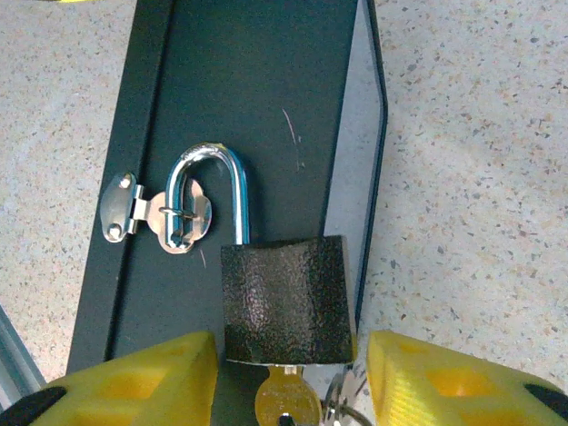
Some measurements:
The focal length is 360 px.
Q: Does the padlock near <284, 300> appear deeper in the image than the dark blue box near <247, 76>?
(a) No
(b) Yes
A: a
Q: Does the brass-coloured key near <286, 405> appear deeper in the image than the point at <533, 359>?
(a) No
(b) Yes
A: a
Q: Does the point at <457, 321> appear deeper in the image than the point at <331, 334>?
(a) No
(b) Yes
A: b
